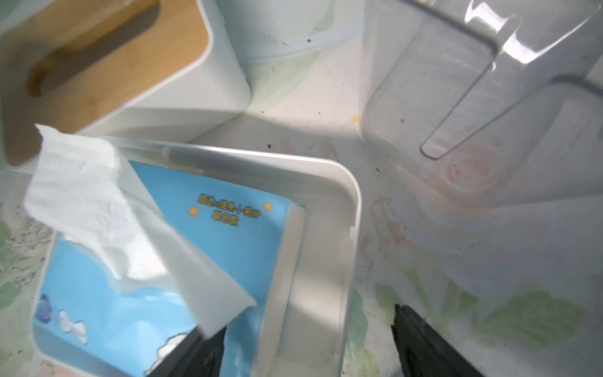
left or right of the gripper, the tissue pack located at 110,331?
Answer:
Left, no doubt.
